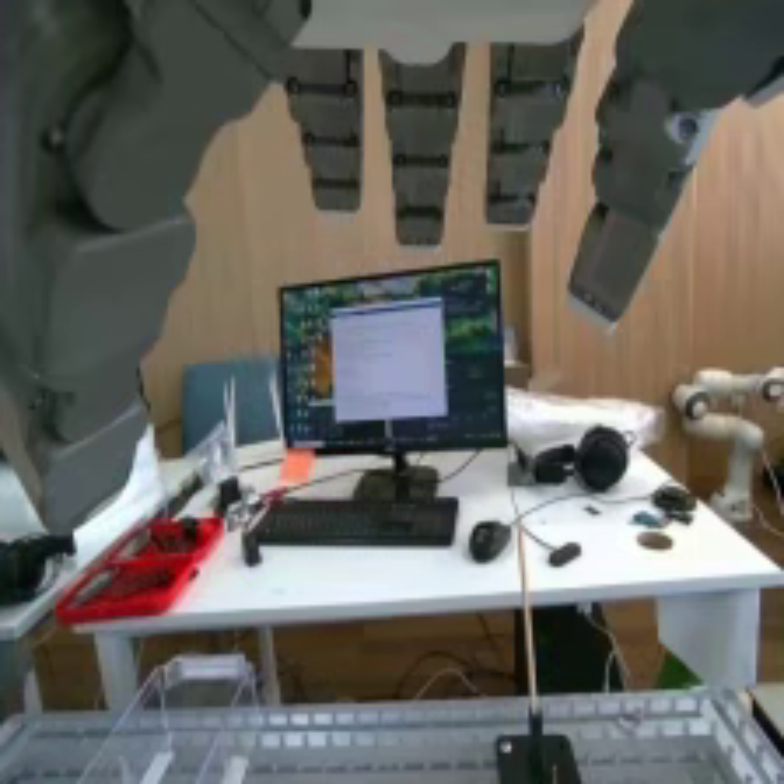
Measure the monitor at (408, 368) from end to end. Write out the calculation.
Actual size ≈ 52.4 cm
Endpoints: (285, 375), (502, 364)
Size in pixels = √((502 - 285)² + (375 - 364)²) = 217 px
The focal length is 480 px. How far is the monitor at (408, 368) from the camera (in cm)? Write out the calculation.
Depth = focal length · actual size / size in pixels = 480 · 52.4 / 217 = 115.9 cm
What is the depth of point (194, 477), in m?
1.44
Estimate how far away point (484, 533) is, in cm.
87.7
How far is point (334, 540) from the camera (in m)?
0.97
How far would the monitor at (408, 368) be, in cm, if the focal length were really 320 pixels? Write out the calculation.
Depth = focal length · actual size / size in pixels = 320 · 52.4 / 217 = 77.3 cm
